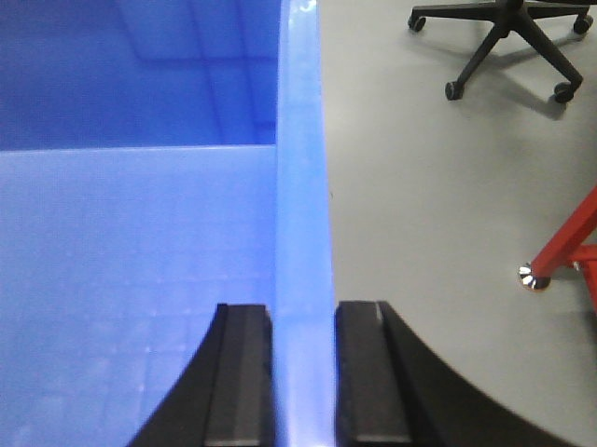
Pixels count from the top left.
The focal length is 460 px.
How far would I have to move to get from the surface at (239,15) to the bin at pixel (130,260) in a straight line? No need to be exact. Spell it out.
Seventeen centimetres
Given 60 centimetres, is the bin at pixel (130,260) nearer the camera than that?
Yep
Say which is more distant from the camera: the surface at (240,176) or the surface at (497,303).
The surface at (497,303)
